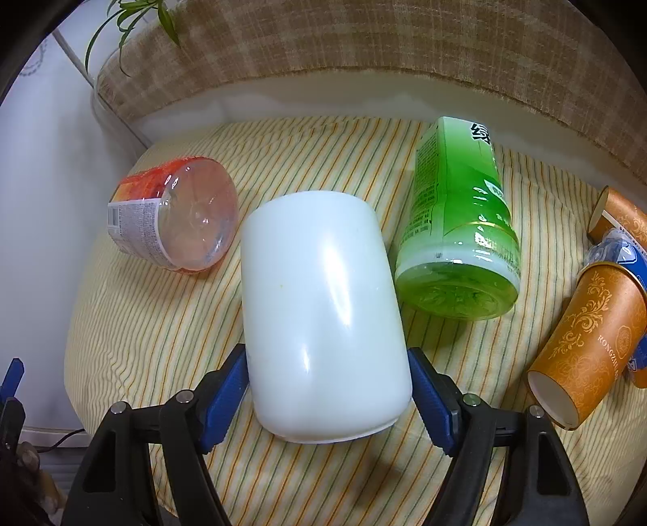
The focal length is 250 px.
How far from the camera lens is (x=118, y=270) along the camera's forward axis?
0.703 ft

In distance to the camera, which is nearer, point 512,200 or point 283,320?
point 283,320

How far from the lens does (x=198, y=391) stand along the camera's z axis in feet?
0.24

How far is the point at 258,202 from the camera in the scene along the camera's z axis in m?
0.20

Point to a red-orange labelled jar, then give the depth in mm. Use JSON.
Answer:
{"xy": [178, 219], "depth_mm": 133}

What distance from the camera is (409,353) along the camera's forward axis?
0.333 ft

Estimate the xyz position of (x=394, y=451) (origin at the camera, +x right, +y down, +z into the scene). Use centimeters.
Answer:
(4.0, 9.9, 11.6)

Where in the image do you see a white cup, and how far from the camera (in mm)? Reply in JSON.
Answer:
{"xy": [324, 316], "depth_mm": 84}

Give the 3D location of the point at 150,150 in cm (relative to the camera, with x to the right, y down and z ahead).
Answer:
(-30.0, -22.3, 30.3)

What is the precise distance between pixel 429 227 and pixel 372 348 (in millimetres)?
56

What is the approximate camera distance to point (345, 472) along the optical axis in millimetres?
116

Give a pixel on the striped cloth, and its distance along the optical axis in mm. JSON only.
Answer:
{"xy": [162, 332], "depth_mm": 174}

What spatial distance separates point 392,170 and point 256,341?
0.17 m

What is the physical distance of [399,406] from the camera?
8.0 cm

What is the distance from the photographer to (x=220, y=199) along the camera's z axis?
16.6 cm

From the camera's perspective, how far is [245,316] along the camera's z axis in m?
0.10

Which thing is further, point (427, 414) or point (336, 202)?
point (336, 202)

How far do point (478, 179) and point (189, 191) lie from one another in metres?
0.17

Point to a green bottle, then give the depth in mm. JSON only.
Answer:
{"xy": [457, 239], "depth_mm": 88}

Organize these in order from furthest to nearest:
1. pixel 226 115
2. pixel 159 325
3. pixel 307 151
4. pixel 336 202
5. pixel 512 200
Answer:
pixel 226 115, pixel 307 151, pixel 159 325, pixel 512 200, pixel 336 202

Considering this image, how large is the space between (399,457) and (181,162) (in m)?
0.23
